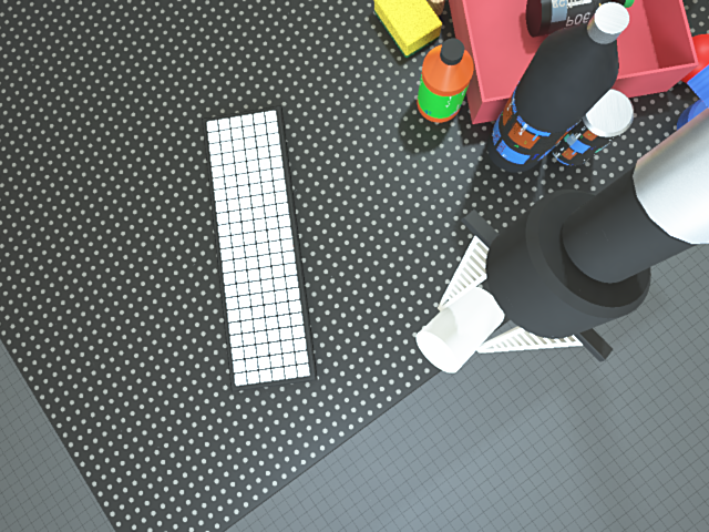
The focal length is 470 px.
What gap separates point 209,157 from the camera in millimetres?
749

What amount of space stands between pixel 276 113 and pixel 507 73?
371 mm

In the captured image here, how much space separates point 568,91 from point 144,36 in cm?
68.4

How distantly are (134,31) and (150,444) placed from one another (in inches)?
26.65

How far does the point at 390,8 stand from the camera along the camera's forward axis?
73.6cm

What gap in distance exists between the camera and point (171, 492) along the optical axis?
70.6cm

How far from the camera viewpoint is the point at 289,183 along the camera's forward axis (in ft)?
2.419

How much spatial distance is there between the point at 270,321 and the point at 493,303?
380 millimetres

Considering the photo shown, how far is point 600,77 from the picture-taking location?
47.9cm

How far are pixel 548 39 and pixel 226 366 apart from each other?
60.5cm

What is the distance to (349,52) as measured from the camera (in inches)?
30.39

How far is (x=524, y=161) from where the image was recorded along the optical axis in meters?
0.682

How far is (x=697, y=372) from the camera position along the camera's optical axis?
1405mm

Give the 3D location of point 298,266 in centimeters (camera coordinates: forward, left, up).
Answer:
(72.1, 8.6, -0.1)

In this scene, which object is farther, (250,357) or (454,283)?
(250,357)

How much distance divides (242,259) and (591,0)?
2.096ft

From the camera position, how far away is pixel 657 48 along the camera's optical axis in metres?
0.734

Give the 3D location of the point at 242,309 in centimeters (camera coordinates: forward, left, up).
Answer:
(71.5, 17.1, -6.7)

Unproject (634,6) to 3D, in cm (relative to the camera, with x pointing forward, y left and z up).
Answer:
(75.1, -44.0, 40.9)
